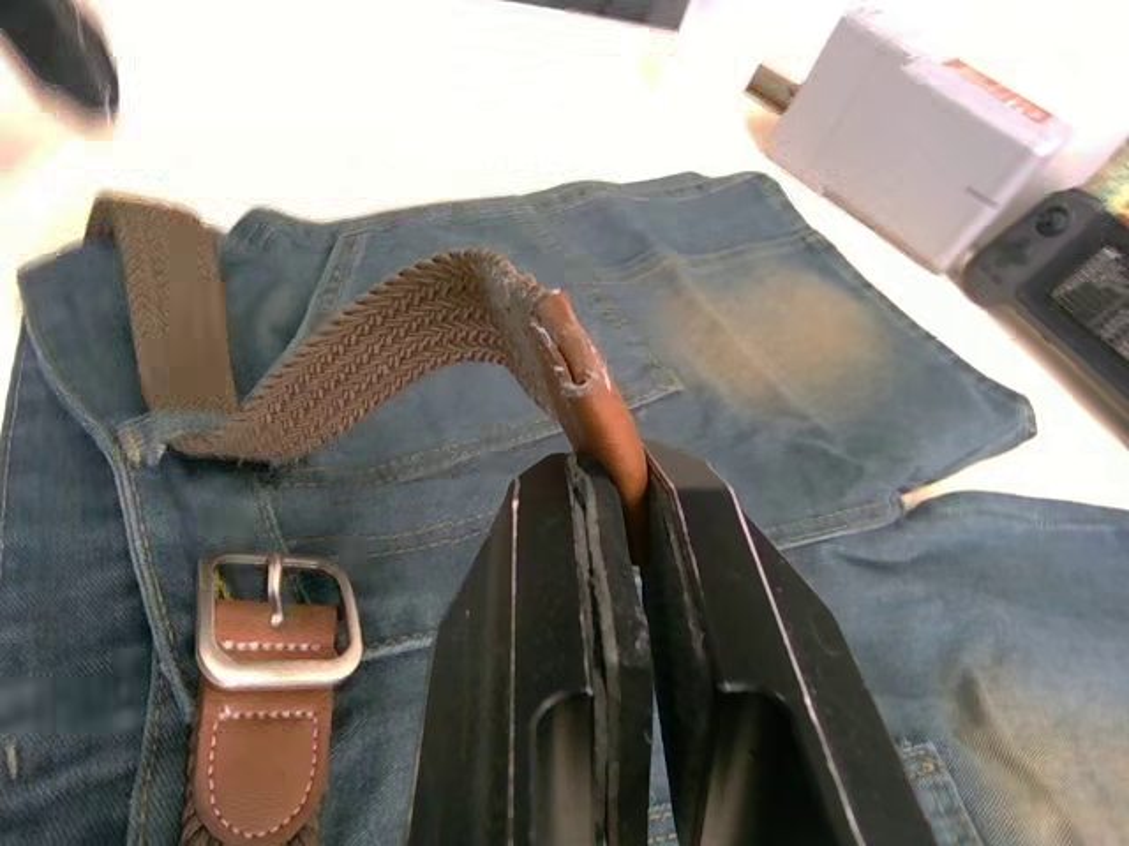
I'd like to know the width of the silver buckle. I need it in millimetres. Answer in JSON. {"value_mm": 44}
What distance separates the silver buckle from the camera? I need it in millimetres. Answer in JSON. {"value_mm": 179}
